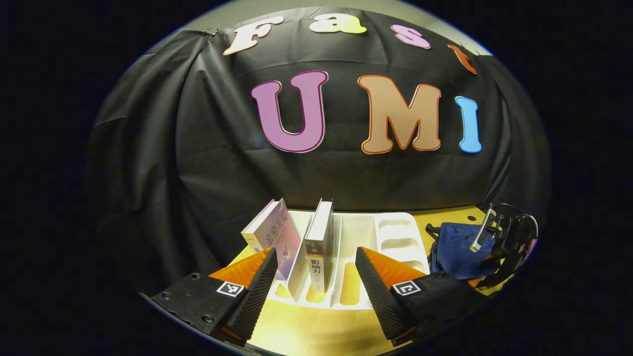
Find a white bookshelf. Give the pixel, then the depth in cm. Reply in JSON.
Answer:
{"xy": [361, 238], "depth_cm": 37.9}

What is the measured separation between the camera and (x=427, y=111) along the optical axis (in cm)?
39.4

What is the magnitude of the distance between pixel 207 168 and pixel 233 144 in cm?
15.8

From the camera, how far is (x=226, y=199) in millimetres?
602

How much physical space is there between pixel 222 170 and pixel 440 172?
2.912ft

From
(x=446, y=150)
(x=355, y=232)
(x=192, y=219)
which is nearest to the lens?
(x=355, y=232)

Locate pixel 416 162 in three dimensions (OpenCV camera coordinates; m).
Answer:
(0.367, -0.076, 0.492)

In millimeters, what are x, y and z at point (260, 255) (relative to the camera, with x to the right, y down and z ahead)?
(-50, 76, 122)

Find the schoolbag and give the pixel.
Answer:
(457, 246)

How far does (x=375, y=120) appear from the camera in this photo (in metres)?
0.431

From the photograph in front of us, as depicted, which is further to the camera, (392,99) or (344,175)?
(344,175)

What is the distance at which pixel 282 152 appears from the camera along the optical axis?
54.5 cm

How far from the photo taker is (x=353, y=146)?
1.610 ft

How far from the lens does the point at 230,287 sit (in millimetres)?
61

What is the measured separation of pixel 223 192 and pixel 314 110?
0.515 m

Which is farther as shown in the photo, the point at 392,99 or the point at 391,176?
the point at 391,176

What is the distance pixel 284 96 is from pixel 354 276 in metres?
0.655

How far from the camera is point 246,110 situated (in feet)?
1.574

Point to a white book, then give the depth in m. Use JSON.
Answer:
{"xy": [318, 242], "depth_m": 0.220}

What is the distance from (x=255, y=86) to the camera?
439 millimetres

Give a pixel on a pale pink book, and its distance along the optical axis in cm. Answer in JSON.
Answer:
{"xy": [275, 235], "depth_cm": 30.0}
